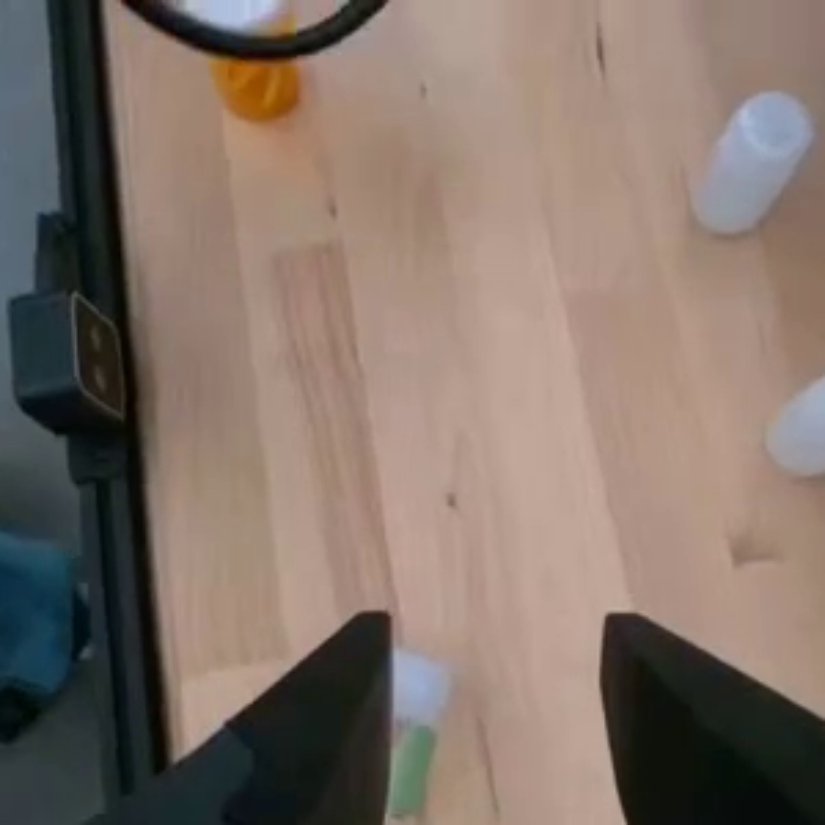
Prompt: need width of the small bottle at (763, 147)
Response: 0.033 meters

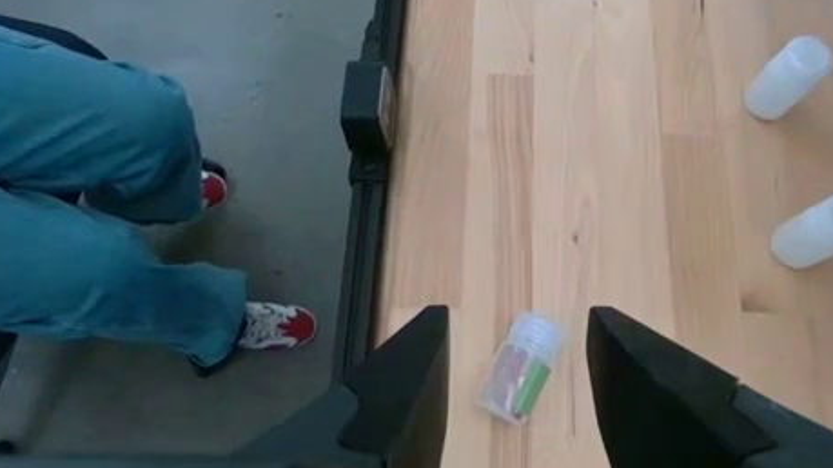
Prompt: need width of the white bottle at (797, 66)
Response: 0.034 meters

